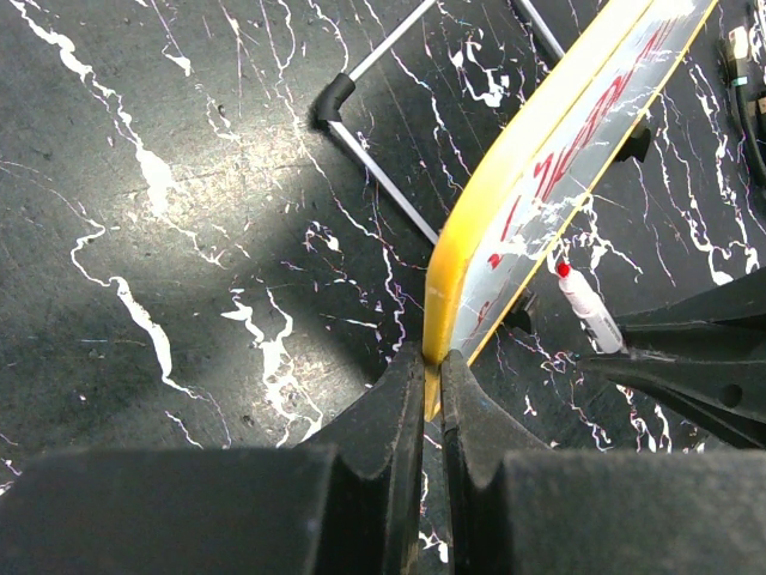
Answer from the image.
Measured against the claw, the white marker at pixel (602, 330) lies right.
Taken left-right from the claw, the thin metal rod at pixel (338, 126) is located 5 centimeters left.
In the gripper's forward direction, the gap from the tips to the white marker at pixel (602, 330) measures 3 centimeters.
